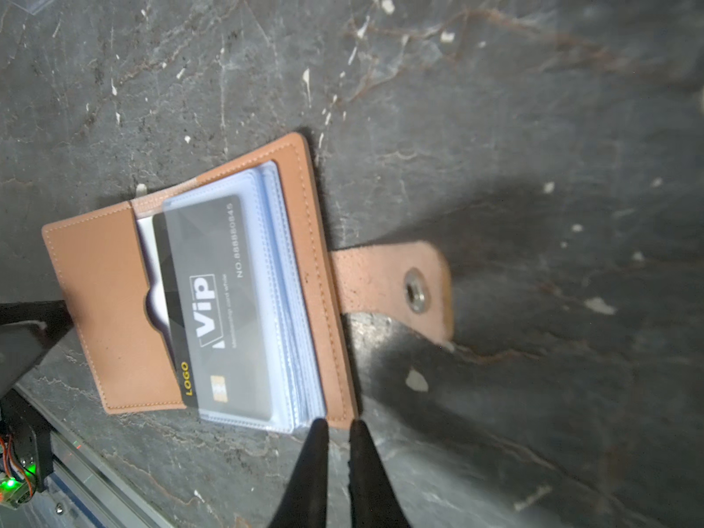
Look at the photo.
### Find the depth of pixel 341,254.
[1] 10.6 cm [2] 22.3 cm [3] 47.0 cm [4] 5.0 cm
1

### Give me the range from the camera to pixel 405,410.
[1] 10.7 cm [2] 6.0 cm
1

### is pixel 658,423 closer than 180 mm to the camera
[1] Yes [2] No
1

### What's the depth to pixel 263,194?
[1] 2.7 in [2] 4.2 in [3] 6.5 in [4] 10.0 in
2

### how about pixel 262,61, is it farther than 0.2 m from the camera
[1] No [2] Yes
1

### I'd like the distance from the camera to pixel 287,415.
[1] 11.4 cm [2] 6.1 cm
1

